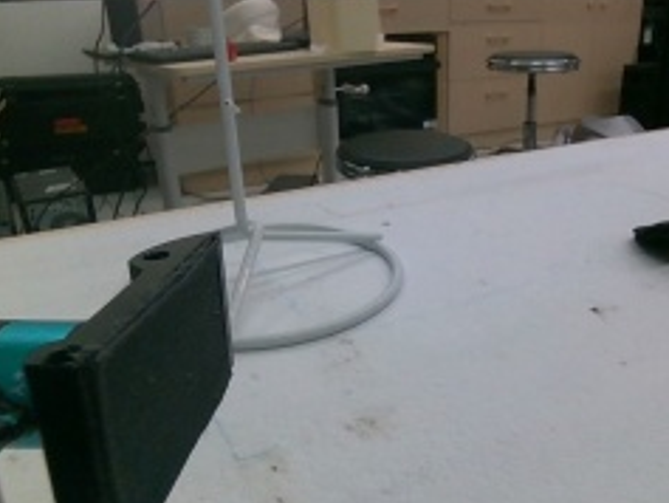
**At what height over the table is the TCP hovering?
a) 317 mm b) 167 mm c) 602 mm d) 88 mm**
d

